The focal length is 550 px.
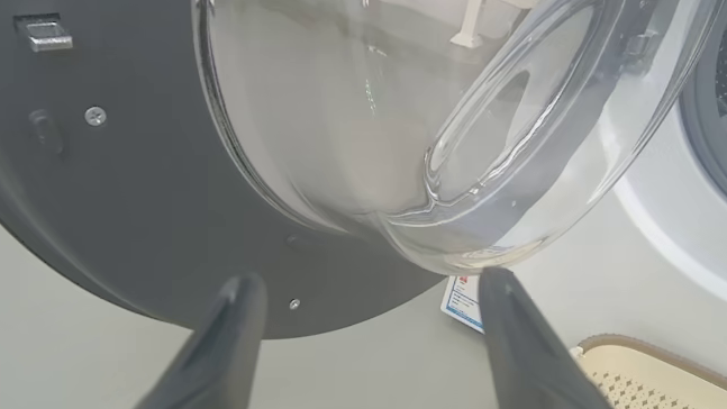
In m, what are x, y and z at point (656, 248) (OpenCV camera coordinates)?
(0.281, 0.043, 0.519)

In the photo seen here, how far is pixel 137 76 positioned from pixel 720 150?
48.0cm

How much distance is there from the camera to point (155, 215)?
0.23 metres

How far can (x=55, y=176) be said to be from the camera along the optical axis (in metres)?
0.20

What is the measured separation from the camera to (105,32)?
0.585ft

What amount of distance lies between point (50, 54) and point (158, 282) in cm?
10.8

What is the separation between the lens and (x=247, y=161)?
236mm

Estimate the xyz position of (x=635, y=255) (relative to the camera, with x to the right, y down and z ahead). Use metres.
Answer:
(0.268, 0.051, 0.533)

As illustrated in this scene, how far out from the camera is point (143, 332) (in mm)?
655

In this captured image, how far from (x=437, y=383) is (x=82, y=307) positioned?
0.43 meters

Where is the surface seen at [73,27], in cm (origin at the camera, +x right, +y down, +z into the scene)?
(-9.2, -5.6, 17.5)

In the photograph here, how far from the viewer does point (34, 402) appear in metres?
0.57

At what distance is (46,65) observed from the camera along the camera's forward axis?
17.8 centimetres

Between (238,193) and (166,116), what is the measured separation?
1.91 inches

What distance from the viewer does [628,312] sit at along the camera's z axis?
567 mm

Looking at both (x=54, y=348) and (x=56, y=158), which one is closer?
(x=56, y=158)

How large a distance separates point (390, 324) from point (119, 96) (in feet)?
1.86

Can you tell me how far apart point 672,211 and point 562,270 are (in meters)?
0.13

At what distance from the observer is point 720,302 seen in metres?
0.51
